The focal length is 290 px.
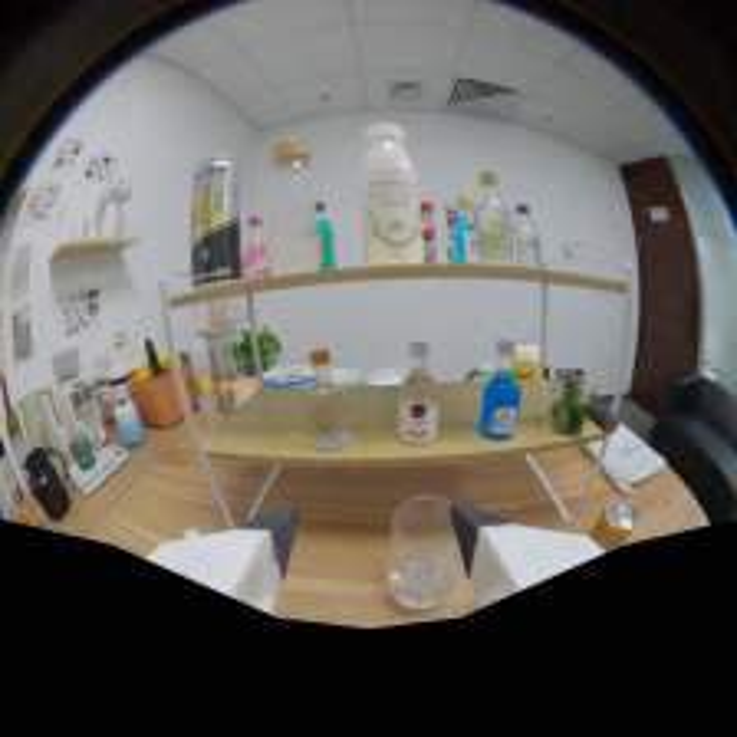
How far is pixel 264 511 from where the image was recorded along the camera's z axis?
388 mm

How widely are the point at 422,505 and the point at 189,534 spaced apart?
0.240m

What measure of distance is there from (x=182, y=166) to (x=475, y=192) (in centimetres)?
192.5

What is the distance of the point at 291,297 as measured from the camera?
2.022 metres

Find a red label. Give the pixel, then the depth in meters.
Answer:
[419,399], 0.259 meters

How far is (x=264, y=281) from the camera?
0.217 meters

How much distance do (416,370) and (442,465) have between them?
291mm

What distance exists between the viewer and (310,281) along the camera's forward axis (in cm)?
21.7

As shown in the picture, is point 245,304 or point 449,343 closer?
point 245,304

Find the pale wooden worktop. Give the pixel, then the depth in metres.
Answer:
(330, 577), 0.275 metres

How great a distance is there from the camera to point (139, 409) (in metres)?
0.630

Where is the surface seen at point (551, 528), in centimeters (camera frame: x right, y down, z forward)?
(25.6, 22.1, 29.5)

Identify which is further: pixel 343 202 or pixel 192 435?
pixel 343 202

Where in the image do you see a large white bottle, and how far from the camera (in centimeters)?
(393, 199), 20.6 centimeters

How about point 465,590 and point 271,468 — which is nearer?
point 465,590

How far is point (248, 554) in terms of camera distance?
0.073 m

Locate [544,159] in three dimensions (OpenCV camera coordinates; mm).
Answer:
(1475, -1774, 1521)

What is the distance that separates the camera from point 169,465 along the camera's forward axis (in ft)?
1.590

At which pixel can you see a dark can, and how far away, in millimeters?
[215,222], 219 millimeters

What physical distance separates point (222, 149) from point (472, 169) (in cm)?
177.0

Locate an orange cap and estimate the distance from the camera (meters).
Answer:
[320, 360], 0.260 meters

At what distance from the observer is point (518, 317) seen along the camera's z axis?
195.7cm
